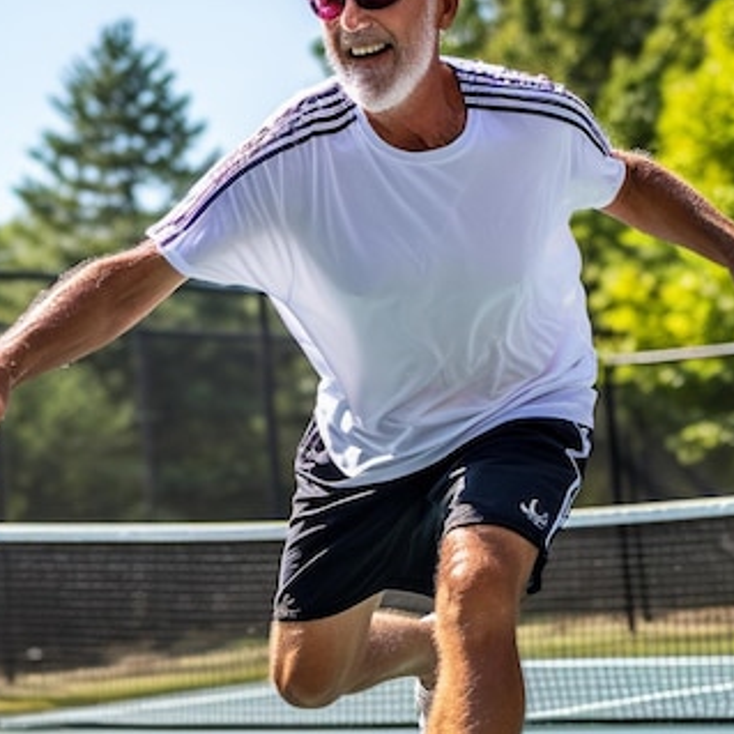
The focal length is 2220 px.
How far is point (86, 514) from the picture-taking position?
28250 mm

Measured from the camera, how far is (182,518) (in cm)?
2528

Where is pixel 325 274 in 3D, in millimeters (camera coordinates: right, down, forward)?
(-82, -182, 4418)

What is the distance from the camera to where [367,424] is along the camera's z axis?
459 centimetres

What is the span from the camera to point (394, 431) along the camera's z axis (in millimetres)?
4563

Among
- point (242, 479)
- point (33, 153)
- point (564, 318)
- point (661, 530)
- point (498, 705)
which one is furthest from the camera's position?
point (33, 153)

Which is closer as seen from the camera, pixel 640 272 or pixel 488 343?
pixel 488 343

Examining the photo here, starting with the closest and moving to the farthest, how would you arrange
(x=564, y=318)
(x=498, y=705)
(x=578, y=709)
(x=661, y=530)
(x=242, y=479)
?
(x=498, y=705)
(x=564, y=318)
(x=578, y=709)
(x=661, y=530)
(x=242, y=479)

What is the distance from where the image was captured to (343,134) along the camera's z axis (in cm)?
439

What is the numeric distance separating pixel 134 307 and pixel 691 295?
22.5 m

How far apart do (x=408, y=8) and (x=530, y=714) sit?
20.8ft

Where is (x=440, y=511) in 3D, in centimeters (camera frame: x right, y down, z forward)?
(15, 29, 444)

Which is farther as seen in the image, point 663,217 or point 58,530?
point 58,530

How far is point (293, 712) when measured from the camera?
35.7ft

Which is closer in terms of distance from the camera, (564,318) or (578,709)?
(564,318)

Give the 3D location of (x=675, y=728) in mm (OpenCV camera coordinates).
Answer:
(1262, 1477, 9065)

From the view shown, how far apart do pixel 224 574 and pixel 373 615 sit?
43.9 feet

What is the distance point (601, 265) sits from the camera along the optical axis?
3453 centimetres

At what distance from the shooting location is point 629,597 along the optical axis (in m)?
15.3

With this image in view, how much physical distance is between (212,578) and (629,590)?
14.5 ft

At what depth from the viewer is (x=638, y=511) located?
380 inches

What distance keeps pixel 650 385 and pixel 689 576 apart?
3.04m

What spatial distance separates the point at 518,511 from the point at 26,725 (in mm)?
7130
